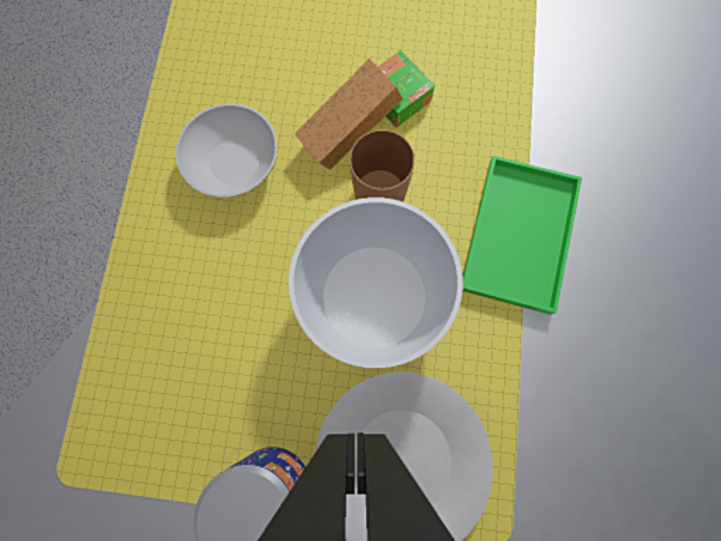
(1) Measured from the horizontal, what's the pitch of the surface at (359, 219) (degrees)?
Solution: roughly 82 degrees
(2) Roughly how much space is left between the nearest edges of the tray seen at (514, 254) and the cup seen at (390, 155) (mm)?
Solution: roughly 78 mm
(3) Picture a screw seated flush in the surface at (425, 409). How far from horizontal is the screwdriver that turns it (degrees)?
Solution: roughly 67 degrees
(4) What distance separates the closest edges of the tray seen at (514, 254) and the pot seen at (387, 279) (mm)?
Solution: roughly 27 mm
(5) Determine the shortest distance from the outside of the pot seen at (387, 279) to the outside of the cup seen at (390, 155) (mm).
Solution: roughly 11 mm
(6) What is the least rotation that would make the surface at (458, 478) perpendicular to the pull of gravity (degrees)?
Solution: roughly 25 degrees
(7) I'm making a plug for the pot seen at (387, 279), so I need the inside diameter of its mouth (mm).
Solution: roughly 138 mm
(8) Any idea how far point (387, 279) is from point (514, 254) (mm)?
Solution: roughly 135 mm
